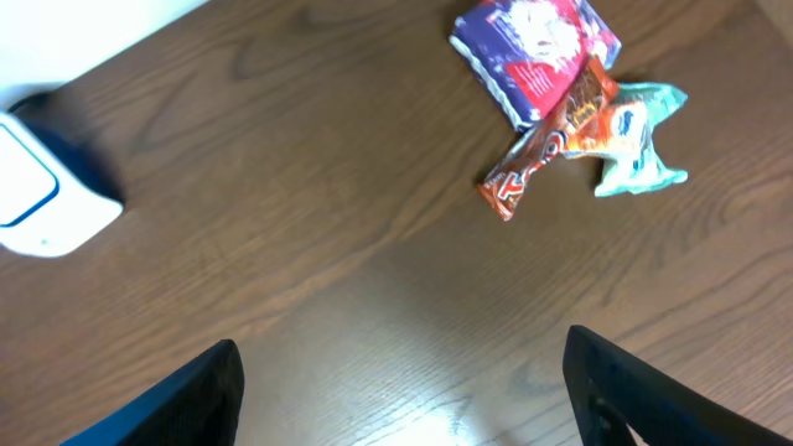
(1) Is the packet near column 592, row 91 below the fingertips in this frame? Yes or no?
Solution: no
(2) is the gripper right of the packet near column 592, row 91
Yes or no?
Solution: no
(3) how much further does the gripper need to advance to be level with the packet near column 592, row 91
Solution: roughly 33.8 centimetres
